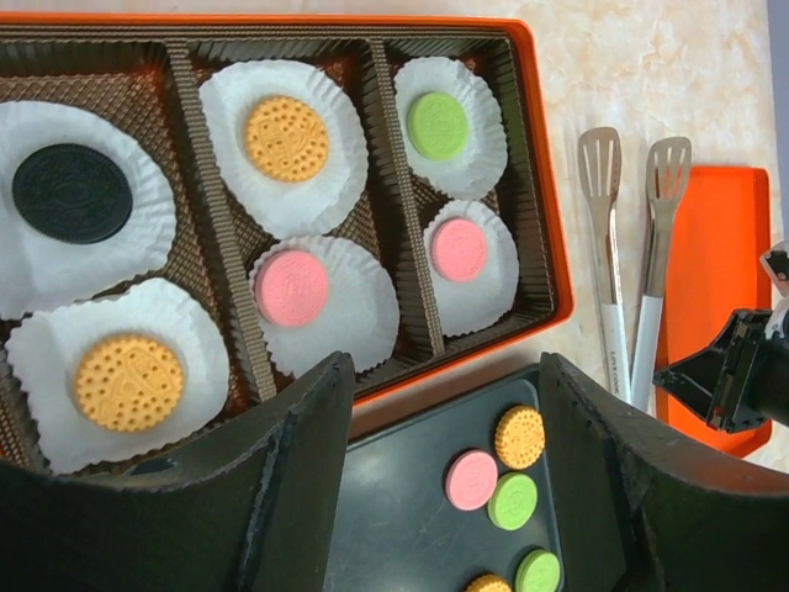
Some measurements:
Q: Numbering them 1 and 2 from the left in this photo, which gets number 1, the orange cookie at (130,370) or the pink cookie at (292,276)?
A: the orange cookie
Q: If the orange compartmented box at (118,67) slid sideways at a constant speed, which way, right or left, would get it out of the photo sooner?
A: left
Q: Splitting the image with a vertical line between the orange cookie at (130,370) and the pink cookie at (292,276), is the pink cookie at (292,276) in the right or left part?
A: right
